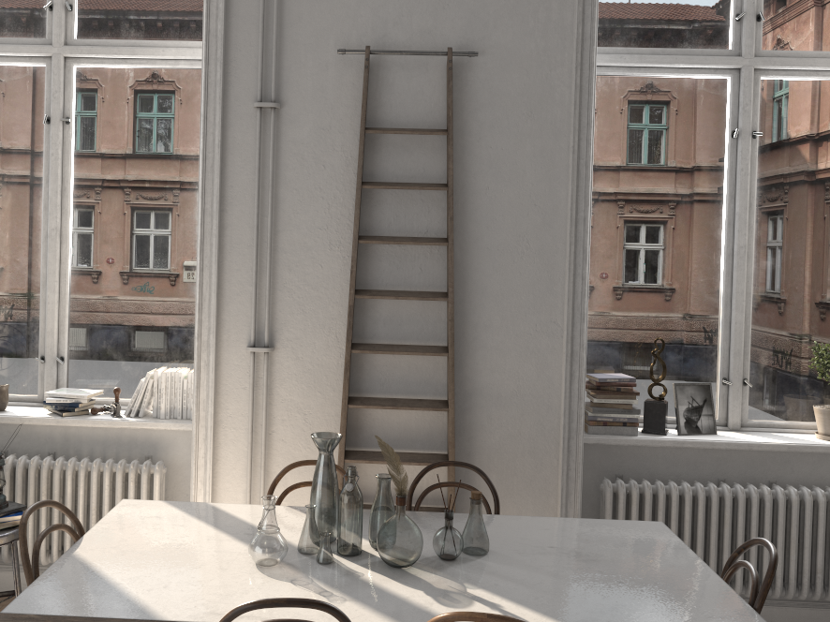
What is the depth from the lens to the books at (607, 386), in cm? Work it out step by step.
Opposite edges: (586, 385), (634, 387)
Actual span across the view ≈ 25.1 cm
Apparent span = √((634 - 586)² + (387 - 385)²) = 48 px
Focal length ≈ 830 px
Distance = focal length · actual span / apparent span = 830 · 25.1 / 48 = 434.0 cm
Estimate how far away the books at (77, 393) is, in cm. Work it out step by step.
Opposite edges: (44, 392), (99, 395)
Actual span across the view ≈ 28.8 cm
Apparent span = √((99 - 44)² + (395 - 392)²) = 55 px
Distance = focal length · actual span / apparent span = 830 · 28.8 / 55 = 434.6 cm
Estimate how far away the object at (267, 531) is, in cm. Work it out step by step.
Opposite edges: (275, 498), (257, 565)
Actual span across the view ≈ 23.2 cm
Apparent span = √((275 - 257)² + (565 - 498)²) = 69 px
Distance = focal length · actual span / apparent span = 830 · 23.2 / 69 = 279.1 cm
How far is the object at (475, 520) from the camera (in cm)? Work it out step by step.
Opposite edges: (475, 490), (475, 555)
Actual span across the view ≈ 23.0 cm
Apparent span = 555 - 490 = 65 px
Distance = focal length · actual span / apparent span = 830 · 23.0 / 65 = 293.7 cm
